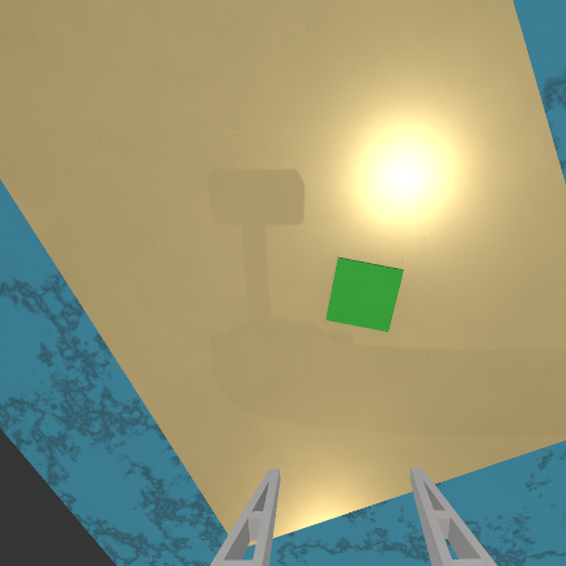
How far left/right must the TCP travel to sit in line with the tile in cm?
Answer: 2.2cm to the right
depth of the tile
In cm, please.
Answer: approx. 30.2cm
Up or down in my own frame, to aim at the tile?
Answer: up
